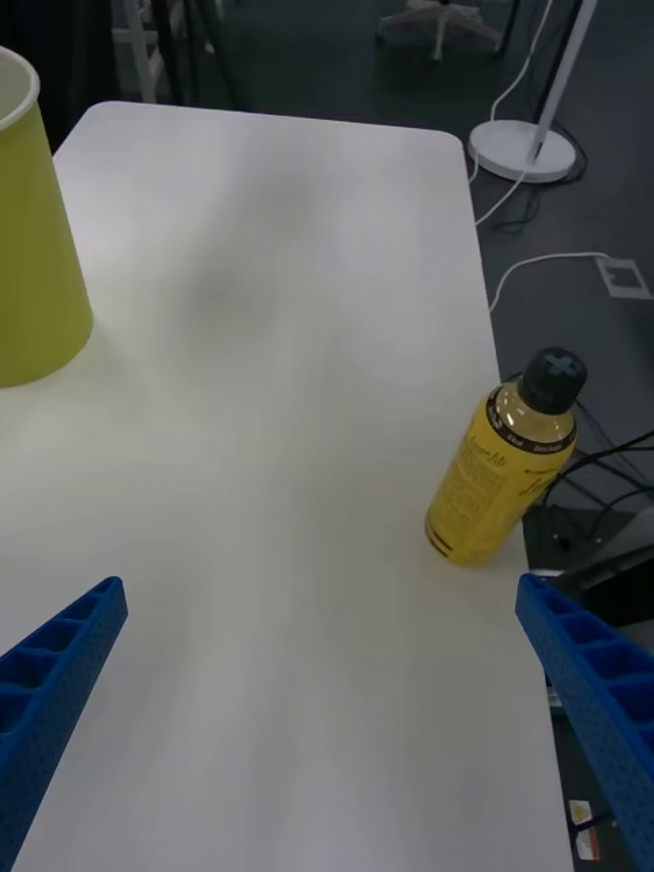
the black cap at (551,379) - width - 3 cm
